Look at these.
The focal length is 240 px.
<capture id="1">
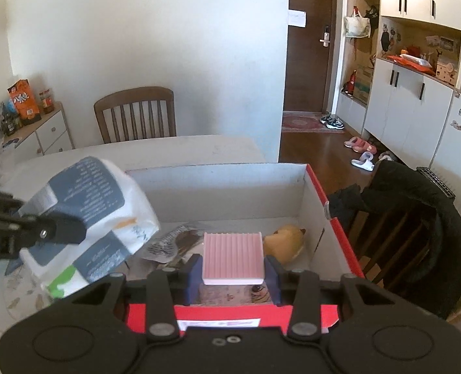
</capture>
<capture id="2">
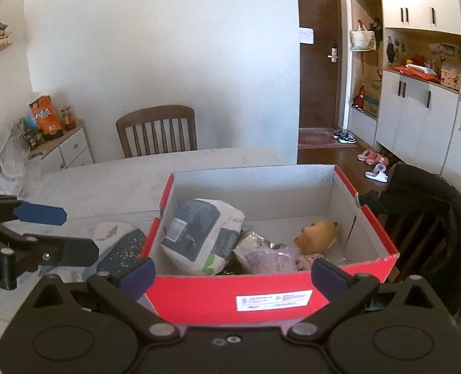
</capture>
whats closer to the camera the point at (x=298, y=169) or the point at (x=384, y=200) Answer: The point at (x=298, y=169)
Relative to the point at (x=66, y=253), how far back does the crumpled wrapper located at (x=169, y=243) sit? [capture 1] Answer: 181 millimeters
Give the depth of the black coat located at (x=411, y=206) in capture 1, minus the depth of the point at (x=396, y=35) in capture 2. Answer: -1192 millimeters
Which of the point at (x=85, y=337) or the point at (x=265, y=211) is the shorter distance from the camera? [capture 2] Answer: The point at (x=85, y=337)
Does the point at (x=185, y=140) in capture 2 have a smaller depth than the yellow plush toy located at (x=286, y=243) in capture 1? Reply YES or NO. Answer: NO
